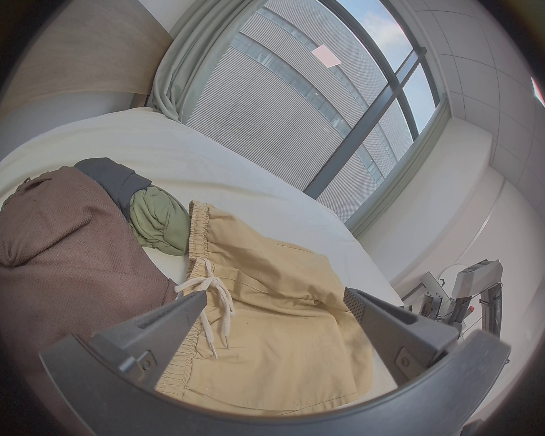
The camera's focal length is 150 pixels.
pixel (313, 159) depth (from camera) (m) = 1.34
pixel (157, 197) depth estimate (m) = 0.20
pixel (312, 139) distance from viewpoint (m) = 1.21
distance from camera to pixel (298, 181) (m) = 1.44
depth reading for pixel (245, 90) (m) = 0.84
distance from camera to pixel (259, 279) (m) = 0.21
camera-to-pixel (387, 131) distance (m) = 1.21
